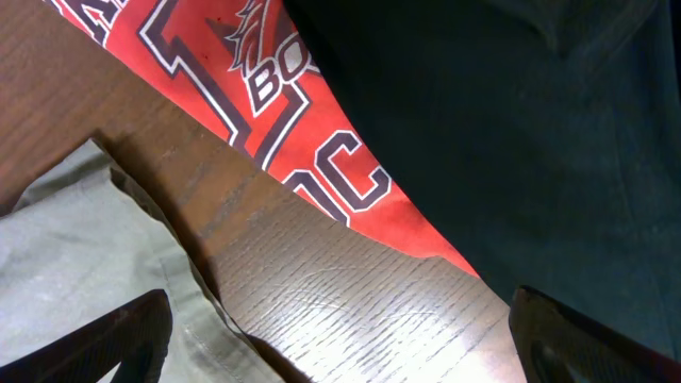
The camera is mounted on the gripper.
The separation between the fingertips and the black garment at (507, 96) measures 17.0 cm.
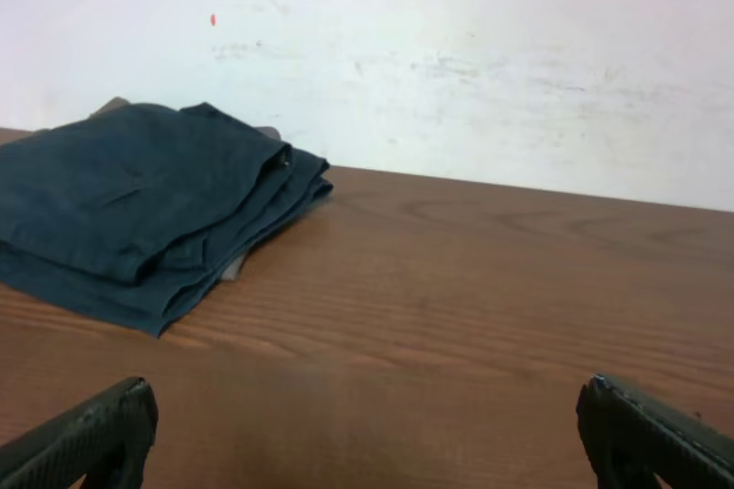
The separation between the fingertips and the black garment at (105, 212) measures 35.1 cm.
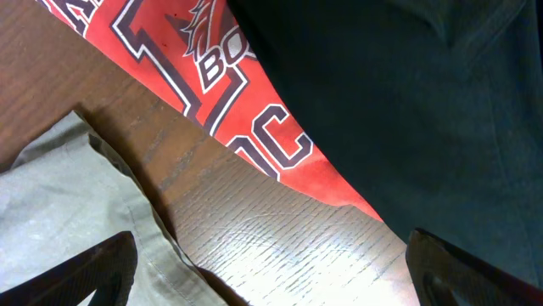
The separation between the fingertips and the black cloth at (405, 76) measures 17.0 cm.
